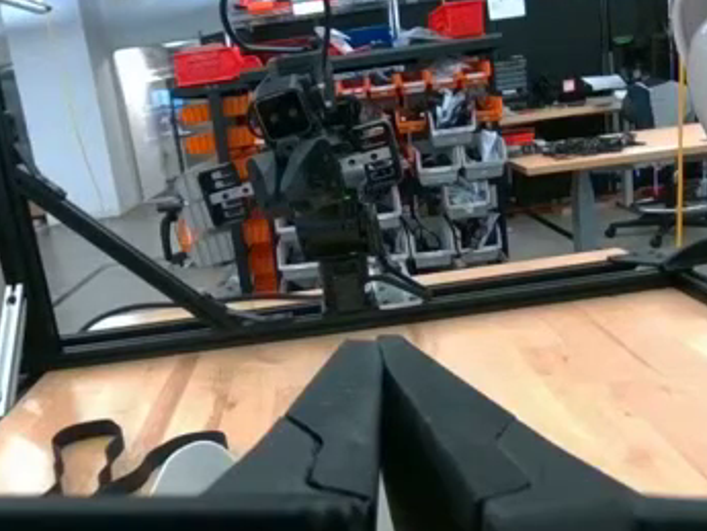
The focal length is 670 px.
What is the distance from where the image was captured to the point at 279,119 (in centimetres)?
60.2

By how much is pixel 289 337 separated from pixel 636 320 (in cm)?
35.7

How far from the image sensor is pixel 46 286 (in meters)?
0.72

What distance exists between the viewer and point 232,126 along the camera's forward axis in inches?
97.26

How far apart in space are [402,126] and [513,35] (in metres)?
2.31

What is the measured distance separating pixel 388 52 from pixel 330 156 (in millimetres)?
1701

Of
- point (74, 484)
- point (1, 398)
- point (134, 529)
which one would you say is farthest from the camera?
point (1, 398)

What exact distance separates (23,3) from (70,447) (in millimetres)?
5017

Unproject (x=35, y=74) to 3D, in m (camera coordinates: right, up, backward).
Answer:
(-2.376, 1.422, -4.758)

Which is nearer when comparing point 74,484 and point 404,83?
point 74,484

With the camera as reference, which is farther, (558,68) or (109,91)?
(109,91)

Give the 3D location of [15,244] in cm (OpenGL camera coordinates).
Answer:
(-36.7, 2.2, -69.4)

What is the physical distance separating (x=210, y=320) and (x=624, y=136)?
2323 mm

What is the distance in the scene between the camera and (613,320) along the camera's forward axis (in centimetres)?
68.1

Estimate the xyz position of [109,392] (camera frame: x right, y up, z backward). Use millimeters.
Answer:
(-246, -128, -656)

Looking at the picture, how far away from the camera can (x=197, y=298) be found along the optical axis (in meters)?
0.74

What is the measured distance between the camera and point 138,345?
29.25 inches

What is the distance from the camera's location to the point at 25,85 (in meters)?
4.76

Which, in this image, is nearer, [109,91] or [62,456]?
[62,456]

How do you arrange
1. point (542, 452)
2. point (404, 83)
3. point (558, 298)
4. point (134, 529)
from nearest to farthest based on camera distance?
point (134, 529), point (542, 452), point (558, 298), point (404, 83)

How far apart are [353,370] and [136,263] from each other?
0.67m

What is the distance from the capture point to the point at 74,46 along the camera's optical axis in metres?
4.75

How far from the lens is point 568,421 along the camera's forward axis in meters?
0.51
